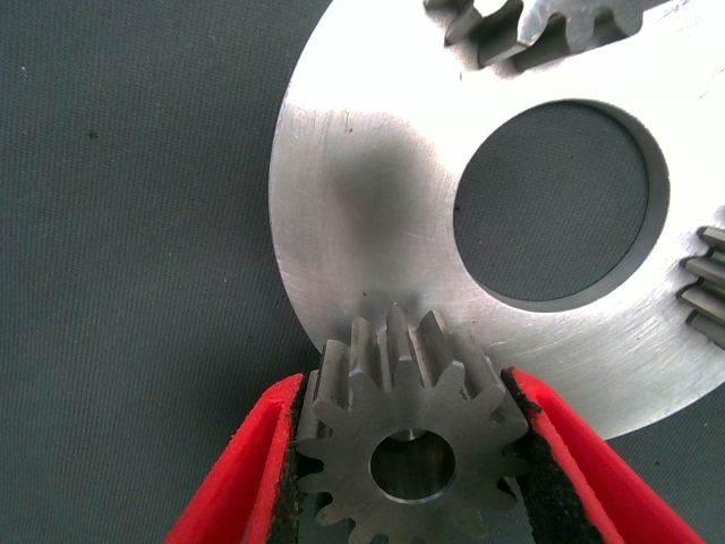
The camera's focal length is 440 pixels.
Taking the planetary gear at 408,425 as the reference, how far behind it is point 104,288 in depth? About 1.6 inches.
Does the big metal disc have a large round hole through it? Yes, it does.
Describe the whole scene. A shiny metal disc with a wide opening lies on a dark, finely textured surface, with toothed grey gears partly in view at its top and right. In the foreground, red and black gripper fingers hold another toothed gear with a round bore near the edge of the disc.
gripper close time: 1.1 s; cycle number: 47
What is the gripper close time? 1.1 s
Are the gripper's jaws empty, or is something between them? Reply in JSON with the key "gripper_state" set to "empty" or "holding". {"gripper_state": "holding"}
